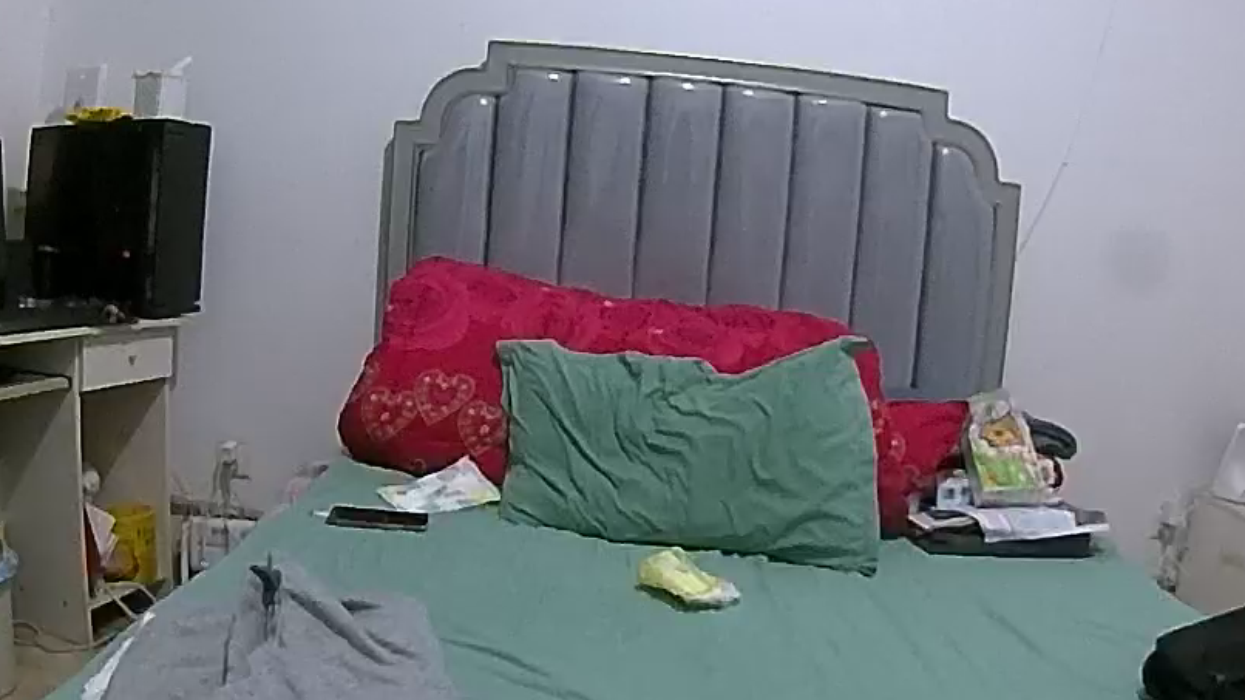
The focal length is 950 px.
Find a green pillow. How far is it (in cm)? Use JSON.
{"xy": [621, 445], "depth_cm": 159.8}
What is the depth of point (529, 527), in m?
1.565
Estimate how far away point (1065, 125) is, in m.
2.157
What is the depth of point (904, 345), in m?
2.204
